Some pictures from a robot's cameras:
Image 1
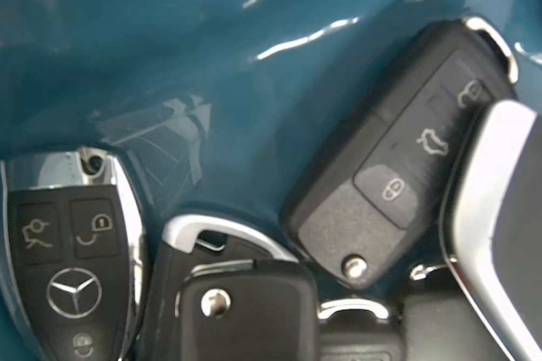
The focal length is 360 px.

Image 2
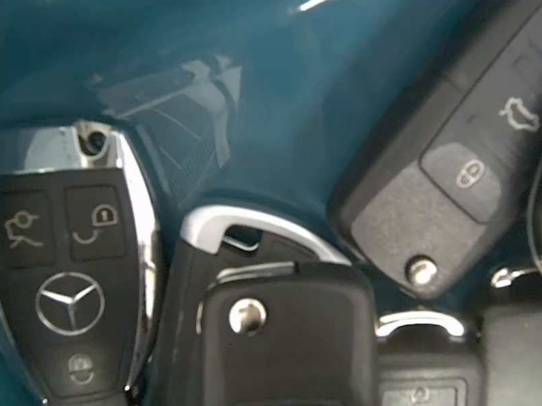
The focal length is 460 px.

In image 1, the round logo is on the left.
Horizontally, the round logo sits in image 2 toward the left.
